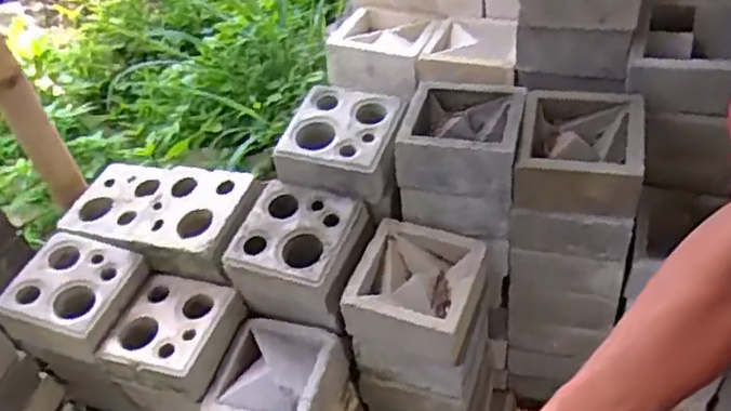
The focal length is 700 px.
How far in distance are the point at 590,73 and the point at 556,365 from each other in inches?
23.39

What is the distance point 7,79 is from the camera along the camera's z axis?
1356 mm

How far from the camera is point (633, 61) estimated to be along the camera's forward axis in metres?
1.268

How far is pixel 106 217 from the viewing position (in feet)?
4.627

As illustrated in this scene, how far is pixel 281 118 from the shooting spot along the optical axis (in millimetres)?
2254

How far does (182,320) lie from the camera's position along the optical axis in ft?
4.139

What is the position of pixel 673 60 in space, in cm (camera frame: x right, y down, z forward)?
(54.9, -25.9, 124.9)

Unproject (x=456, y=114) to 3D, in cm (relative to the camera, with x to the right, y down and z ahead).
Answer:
(17.0, -17.0, 130.4)

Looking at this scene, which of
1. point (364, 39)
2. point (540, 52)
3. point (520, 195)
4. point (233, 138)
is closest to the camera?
point (520, 195)

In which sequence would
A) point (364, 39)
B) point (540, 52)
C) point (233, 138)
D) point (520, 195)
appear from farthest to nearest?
point (233, 138), point (364, 39), point (540, 52), point (520, 195)

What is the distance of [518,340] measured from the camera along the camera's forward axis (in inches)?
58.07

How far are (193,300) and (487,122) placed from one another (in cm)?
64.1

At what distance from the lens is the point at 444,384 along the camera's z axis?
48.85 inches

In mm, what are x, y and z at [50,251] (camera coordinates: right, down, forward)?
(-592, 86, 1316)

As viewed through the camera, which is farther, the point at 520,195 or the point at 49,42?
the point at 49,42

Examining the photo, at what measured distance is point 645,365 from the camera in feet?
1.622

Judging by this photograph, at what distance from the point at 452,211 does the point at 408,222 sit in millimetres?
88

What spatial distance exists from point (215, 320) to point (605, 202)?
2.309 feet

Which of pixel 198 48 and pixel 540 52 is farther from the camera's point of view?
pixel 198 48

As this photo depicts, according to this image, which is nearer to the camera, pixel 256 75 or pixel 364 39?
pixel 364 39

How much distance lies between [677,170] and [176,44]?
5.382ft

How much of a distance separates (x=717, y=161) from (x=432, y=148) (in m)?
0.533

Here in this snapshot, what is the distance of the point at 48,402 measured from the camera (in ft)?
4.750
